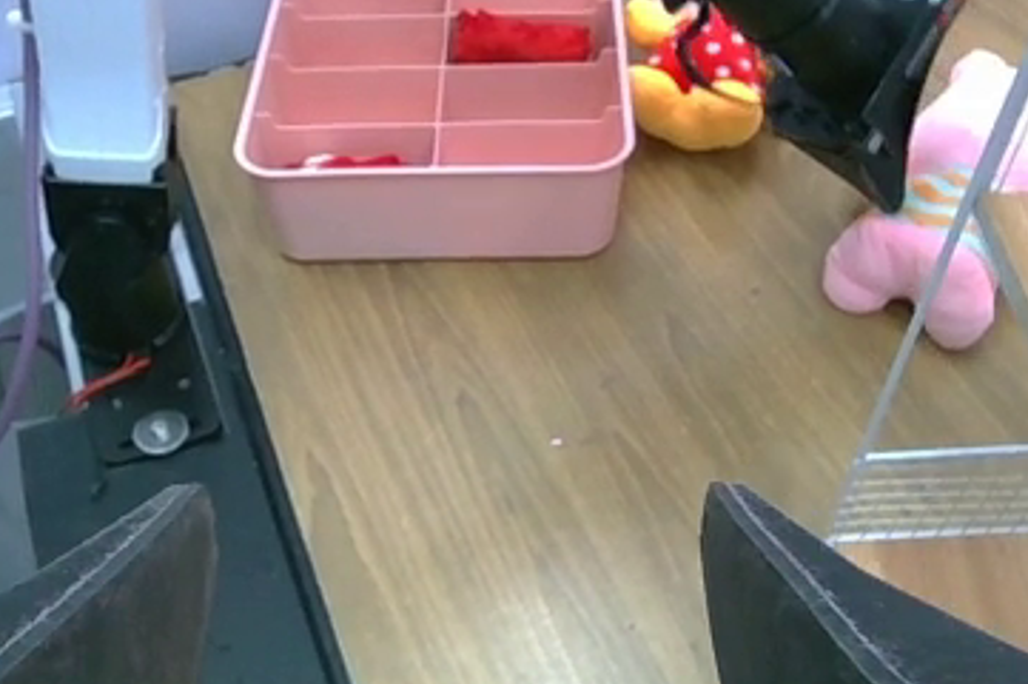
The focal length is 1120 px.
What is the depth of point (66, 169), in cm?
54.7
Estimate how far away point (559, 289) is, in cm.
69.6
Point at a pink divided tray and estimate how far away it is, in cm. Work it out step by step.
Location: (437, 132)
Opposite edges: (250, 82), (623, 77)
Size in pixels = sqrt((623 - 250)**2 + (82 - 77)**2) = 373 px
Physical size ~ 23.8 cm
Depth = focal length * physical size / size in pixels = 1120 * 23.8 / 373 = 71.5 cm
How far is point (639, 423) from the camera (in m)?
0.630
